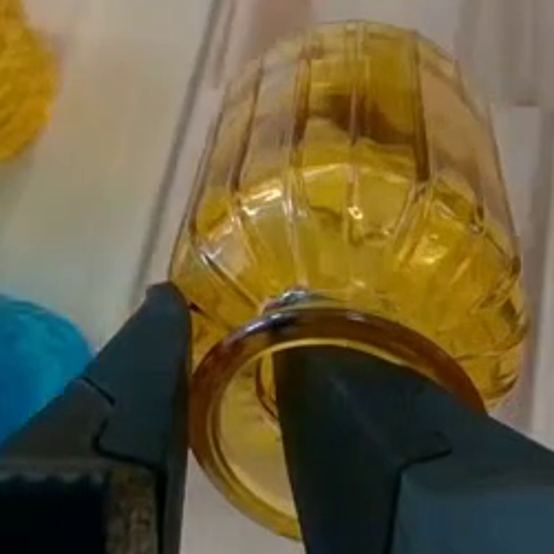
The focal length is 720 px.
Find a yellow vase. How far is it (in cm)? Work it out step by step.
Location: (349, 250)
Endpoints: (189, 297), (514, 251)
Apparent size = √((514 − 189)² + (297 − 251)²) = 328 px
True size ≈ 4.8 cm
Distance = focal length × true size / apparent size = 720 × 4.8 / 328 = 10.5 cm
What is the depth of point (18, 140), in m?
0.248
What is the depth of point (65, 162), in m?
0.250
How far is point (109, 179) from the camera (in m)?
0.246
